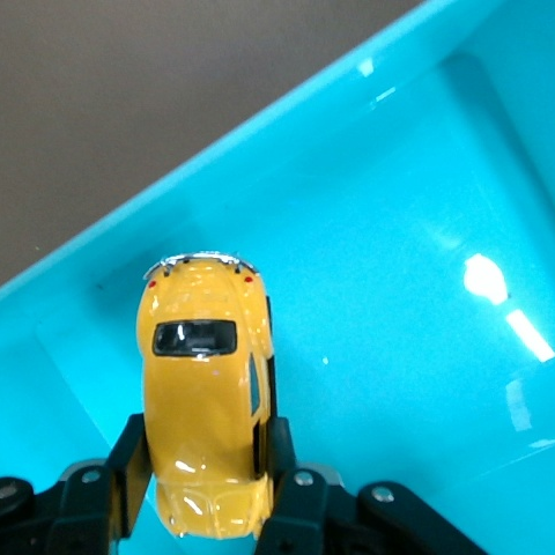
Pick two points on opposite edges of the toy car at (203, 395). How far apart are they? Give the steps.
True size ≈ 4.3 cm
Endpoints: (144, 400), (273, 391)
Size in pixels = √((273 − 144)² + (400 − 391)²) = 129 px
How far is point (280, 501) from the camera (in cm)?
10.7
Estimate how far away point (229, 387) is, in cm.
13.3
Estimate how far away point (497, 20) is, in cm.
18.6
